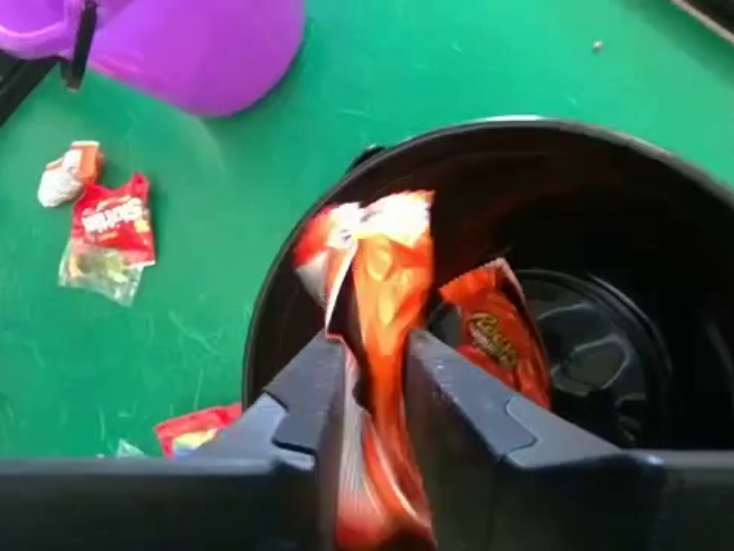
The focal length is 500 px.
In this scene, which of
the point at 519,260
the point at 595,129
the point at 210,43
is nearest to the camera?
the point at 595,129

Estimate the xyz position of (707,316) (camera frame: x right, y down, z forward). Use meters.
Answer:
(0.102, 0.012, 0.156)

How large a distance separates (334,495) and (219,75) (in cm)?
26.0

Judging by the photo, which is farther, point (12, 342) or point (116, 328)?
point (12, 342)

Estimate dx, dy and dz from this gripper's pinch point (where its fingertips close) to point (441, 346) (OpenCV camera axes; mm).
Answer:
(10, -4, -14)

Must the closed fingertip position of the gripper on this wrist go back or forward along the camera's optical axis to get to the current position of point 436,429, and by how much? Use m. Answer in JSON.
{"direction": "back", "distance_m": 0.026}

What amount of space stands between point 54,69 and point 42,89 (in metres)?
0.02

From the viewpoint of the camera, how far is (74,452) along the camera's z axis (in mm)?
329

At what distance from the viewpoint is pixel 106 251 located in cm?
34.9

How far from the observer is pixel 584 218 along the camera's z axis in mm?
175

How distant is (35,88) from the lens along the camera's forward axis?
0.45m

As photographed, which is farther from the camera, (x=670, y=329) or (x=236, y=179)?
(x=236, y=179)

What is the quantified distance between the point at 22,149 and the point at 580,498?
532 mm

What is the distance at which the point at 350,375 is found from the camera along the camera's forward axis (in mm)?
104

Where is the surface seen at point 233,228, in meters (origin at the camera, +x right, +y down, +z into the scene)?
(-0.087, -0.030, 0.319)

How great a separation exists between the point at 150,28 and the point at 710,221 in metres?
0.23

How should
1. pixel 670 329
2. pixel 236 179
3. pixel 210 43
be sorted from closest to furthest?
pixel 670 329
pixel 210 43
pixel 236 179

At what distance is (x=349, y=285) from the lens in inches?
4.25

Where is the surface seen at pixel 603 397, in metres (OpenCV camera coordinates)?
(0.099, 0.051, 0.215)

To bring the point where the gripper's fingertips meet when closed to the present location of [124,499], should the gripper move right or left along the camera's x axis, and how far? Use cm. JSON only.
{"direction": "left", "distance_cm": 2.0}

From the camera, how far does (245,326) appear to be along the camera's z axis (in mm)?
299

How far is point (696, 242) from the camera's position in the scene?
139 millimetres

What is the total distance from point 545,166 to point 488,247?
6.7cm

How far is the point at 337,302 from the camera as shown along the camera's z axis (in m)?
0.11

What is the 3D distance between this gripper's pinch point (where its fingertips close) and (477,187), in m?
0.09

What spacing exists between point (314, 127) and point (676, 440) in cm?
24.5

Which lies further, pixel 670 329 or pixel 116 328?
pixel 116 328
